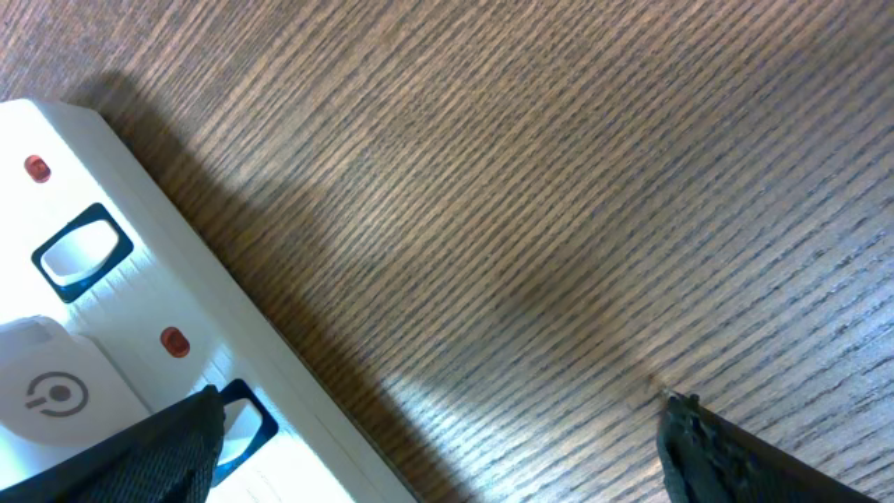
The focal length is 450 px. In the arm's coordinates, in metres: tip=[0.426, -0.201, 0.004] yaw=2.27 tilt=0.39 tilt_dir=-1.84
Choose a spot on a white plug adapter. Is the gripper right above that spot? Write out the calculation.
White plug adapter: at (49, 398)
Spot straight below the gripper: (457, 386)
Error right in the picture ≈ -0.063 m
Error up in the picture ≈ 0.010 m, after correcting for the viewing angle (in raw pixels, the point is below the landing spot)
Picture right, in the arm's axes = (cos(yaw), sin(yaw)) = (cos(2.27), sin(2.27)) = (-0.644, 0.765)
Picture up, in the arm's axes = (-sin(yaw), cos(yaw)) = (-0.765, -0.644)
Move = error right × picture right + error up × picture up = -0.063 × (-0.644, 0.765) + 0.010 × (-0.765, -0.644) = (0.033, -0.055) m
New position = tip + move = (0.426, -0.201) + (0.033, -0.055) = (0.459, -0.256) m
Length of the move = √(0.033² + (-0.055)²) = 0.064 m
Lined up (within 0.02 m)? 0.064 ≥ 0.02, so no
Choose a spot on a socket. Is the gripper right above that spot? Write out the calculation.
Socket: at (141, 299)
Spot straight below the gripper: (457, 386)
Error right in the picture ≈ -0.069 m
Error up in the picture ≈ 0.022 m
Picture right, in the arm's axes = (cos(yaw), sin(yaw)) = (cos(2.27), sin(2.27)) = (-0.644, 0.765)
Picture up, in the arm's axes = (-sin(yaw), cos(yaw)) = (-0.765, -0.644)
Move = error right × picture right + error up × picture up = -0.069 × (-0.644, 0.765) + 0.022 × (-0.765, -0.644) = (0.028, -0.067) m
New position = tip + move = (0.426, -0.201) + (0.028, -0.067) = (0.454, -0.268) m
Length of the move = √(0.028² + (-0.067)²) = 0.073 m
Lined up (within 0.02 m)? 0.073 ≥ 0.02, so no
